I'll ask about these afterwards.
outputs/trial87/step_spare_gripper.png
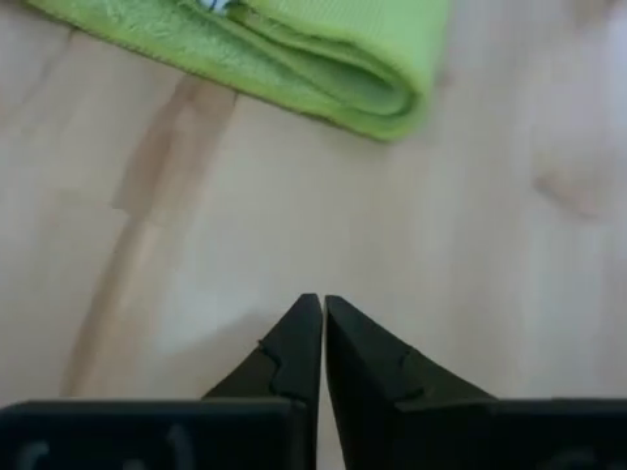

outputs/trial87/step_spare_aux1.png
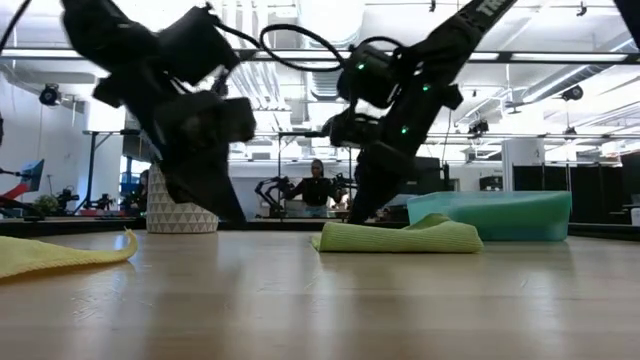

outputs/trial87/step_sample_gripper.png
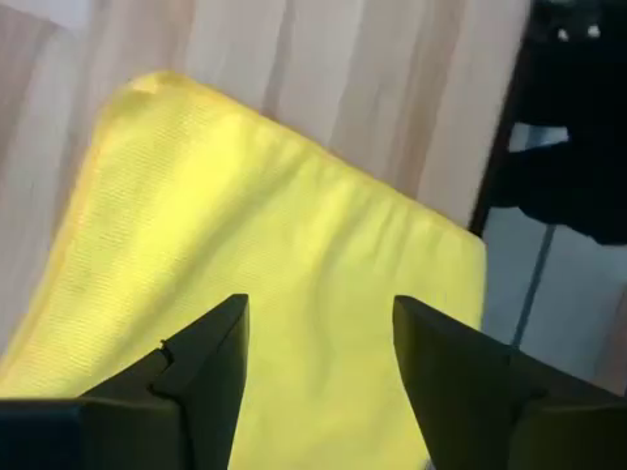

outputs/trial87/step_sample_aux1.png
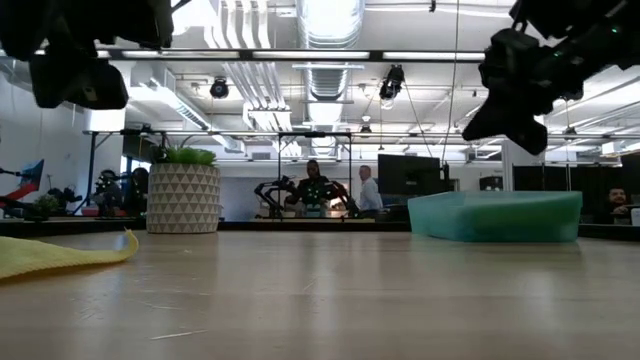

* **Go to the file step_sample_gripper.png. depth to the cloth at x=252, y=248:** 227mm.
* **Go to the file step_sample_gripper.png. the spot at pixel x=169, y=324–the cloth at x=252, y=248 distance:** 58mm.
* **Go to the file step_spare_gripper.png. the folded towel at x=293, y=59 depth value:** 143mm.
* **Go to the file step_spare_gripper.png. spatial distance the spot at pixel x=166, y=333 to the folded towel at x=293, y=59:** 97mm.
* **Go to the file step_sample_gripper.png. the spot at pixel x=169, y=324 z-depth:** 210mm.
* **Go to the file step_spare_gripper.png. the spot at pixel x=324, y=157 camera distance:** 154mm.
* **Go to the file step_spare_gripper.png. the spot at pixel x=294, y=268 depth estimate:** 138mm.
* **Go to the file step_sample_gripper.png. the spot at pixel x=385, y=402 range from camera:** 324mm.
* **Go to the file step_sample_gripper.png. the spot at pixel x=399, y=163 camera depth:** 278mm.
